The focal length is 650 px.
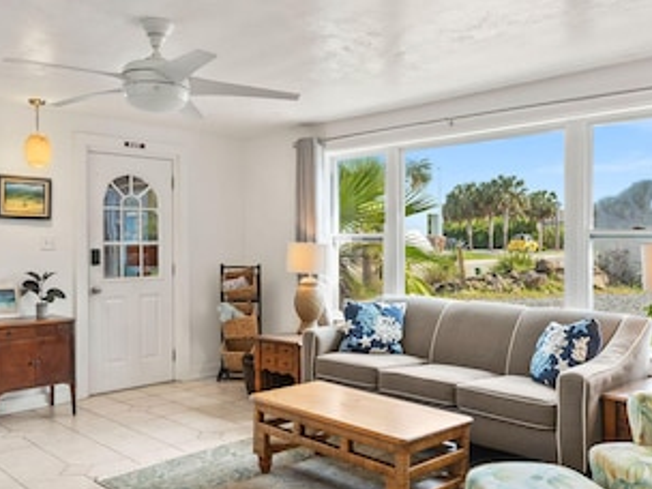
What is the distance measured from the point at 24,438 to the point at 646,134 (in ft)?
14.4

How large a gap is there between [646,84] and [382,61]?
156cm

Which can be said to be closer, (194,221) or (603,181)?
(603,181)

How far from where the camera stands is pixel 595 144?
4.31 m

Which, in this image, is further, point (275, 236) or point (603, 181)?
point (275, 236)

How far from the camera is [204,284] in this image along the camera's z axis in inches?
242

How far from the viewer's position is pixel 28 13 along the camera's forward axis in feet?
9.62

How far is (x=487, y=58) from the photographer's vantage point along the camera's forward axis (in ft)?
12.7

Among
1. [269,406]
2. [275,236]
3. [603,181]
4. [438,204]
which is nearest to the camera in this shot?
[269,406]

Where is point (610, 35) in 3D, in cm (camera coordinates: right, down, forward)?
(147, -108, 351)

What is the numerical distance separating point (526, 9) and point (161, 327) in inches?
161

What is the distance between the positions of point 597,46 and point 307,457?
9.37 ft

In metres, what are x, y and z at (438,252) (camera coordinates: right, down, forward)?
(0.87, 0.06, 5.15)

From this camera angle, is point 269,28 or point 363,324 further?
point 363,324

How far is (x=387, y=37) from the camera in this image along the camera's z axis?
3.42 metres

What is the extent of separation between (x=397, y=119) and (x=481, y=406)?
2.45 m

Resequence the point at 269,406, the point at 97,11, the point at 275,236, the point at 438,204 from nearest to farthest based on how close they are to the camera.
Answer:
the point at 97,11 < the point at 269,406 < the point at 438,204 < the point at 275,236

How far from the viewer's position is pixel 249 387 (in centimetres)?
547

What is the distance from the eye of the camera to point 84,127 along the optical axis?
5.22m

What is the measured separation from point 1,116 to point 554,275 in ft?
13.7

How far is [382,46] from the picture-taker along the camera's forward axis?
3561 mm

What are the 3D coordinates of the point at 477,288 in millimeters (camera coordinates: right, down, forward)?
(1117, 334, 4931)

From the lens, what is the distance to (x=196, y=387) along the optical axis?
18.7ft
